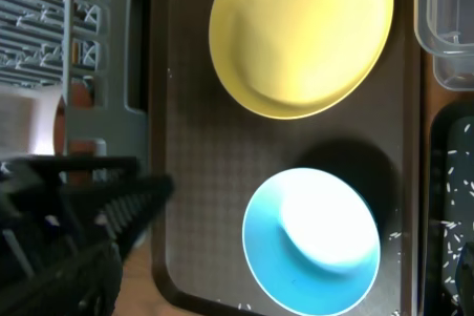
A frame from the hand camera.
To line the gripper up with the yellow plate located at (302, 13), it should move 1.6 cm right and 5.2 cm up.
Centering the tool tip on the light blue bowl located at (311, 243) calls for a sideways translation of 2.5 cm right.
The gripper's remaining advance to be level with the yellow plate is 27.8 cm.
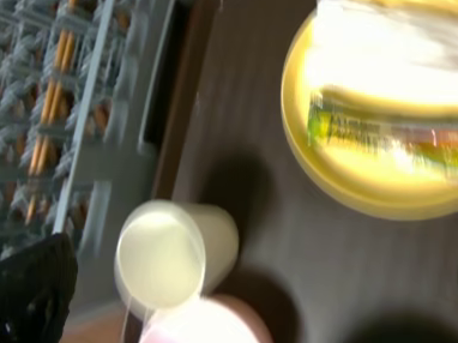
Centering the tool tip on the white cup located at (179, 240) calls for a sideways translation of 6.5 cm left.
The gripper's remaining advance to be level with the white cup located at (179, 240) is 16.3 cm.
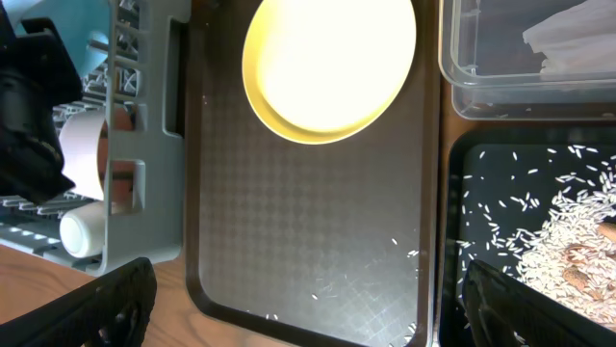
Centering the tool tip on the yellow plate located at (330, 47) calls for a sideways translation of 2.4 cm right.
The gripper's remaining advance to be level with the light blue bowl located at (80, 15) is 28.4 cm.
